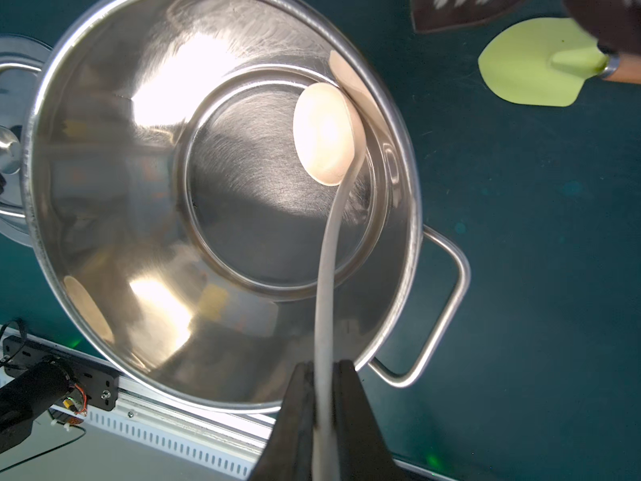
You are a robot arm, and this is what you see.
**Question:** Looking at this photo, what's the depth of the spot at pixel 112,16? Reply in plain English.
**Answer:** In camera coordinates, the spot at pixel 112,16 has a depth of 14.8 cm.

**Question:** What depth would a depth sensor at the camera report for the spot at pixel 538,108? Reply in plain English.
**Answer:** The range from the camera to the spot at pixel 538,108 is 28.0 cm.

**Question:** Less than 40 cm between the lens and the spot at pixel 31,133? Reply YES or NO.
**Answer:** YES

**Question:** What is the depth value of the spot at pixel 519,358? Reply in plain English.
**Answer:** The estimated depth of the spot at pixel 519,358 from the camera is 35.1 cm.

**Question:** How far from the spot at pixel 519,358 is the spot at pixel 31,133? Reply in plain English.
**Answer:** The vector from the spot at pixel 31,133 to the spot at pixel 519,358 has a length of 51.3 cm.

